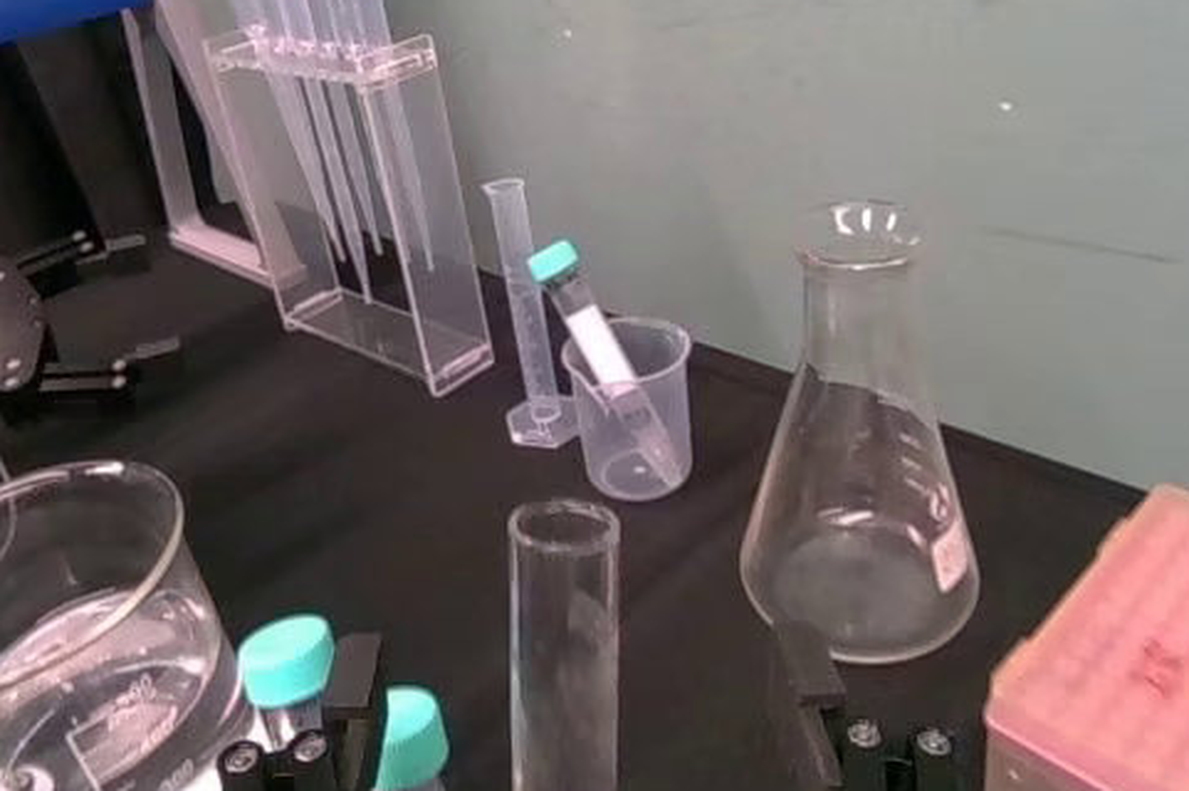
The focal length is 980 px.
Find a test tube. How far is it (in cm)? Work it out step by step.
Pixel: (564, 540)
Opposite edges: (512, 681), (616, 681)
Size in the image = 616 - 512 = 104 px
True size ~ 1.7 cm
Distance from the camera = focal length * true size / size in the image = 980 * 1.7 / 104 = 16.0 cm
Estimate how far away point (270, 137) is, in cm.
59.4
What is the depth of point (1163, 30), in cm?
54.3
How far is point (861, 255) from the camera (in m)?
0.29
